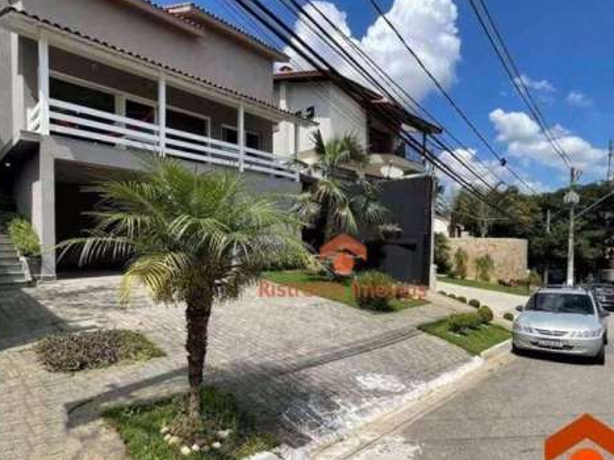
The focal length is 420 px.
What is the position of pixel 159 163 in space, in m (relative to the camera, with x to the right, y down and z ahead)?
(-1.35, -0.60, 3.94)

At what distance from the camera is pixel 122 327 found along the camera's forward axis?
6972 millimetres

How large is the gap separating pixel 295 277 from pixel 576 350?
7.90 meters

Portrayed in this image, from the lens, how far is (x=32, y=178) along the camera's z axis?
10.9 meters

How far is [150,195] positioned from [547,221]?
40245 mm

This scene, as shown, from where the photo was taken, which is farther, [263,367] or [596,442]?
[263,367]

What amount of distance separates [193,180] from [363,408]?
152 inches

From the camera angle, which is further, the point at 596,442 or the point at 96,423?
the point at 596,442

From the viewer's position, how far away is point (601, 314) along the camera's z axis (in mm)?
9895

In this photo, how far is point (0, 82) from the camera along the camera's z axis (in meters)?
12.9

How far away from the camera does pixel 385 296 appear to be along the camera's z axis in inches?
455

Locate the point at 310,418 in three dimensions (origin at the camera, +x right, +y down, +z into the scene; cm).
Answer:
(5, 232, 512)

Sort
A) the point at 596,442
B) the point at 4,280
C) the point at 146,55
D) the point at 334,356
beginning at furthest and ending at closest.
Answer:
the point at 146,55
the point at 4,280
the point at 334,356
the point at 596,442

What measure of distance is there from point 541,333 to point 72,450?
8.81m

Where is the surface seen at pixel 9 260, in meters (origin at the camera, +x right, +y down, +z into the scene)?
(-6.81, 0.72, 9.88)

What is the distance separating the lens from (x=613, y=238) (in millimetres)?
37937

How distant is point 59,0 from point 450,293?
17238 mm

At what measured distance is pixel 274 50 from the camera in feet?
62.4

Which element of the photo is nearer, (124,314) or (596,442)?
(596,442)

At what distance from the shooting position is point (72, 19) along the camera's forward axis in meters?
13.2

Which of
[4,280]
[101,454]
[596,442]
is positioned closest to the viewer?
[101,454]

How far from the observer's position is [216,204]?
3836 mm

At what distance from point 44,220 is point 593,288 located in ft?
85.9
